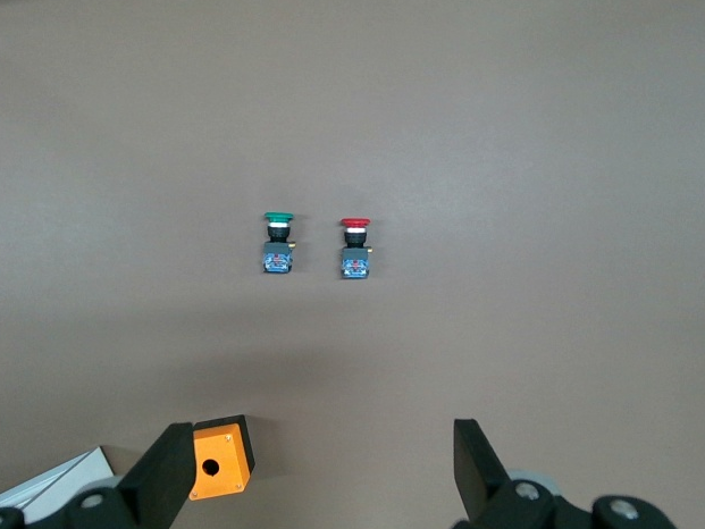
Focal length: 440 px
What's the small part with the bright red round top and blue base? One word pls Button
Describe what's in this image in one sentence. Two small push-button switches, one green-topped and one red-topped, lie on a plain grey surface, with dark gripper parts and an orange block along the bottom edge.
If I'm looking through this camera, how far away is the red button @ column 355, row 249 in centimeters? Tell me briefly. 56.7 cm.
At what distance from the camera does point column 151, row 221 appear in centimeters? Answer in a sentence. It's about 59.8 cm away.
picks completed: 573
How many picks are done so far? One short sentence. 573 picks are completed so far.
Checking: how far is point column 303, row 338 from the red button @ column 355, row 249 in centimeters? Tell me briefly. Looks like 14.6 cm.
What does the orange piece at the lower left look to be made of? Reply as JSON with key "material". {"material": "plastic"}
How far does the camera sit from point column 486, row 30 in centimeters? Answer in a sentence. I'd say 57.2 cm.
